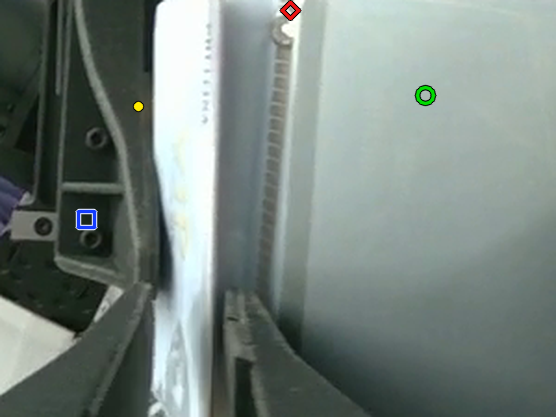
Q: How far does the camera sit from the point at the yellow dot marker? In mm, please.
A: 198 millimetres
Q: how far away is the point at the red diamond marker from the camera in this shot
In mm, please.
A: 126 millimetres
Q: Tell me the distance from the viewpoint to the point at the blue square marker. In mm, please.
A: 228 millimetres
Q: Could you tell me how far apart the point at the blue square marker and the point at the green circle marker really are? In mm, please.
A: 134 millimetres
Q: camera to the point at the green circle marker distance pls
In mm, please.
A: 120 millimetres
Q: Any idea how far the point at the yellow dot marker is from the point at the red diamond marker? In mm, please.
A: 81 millimetres
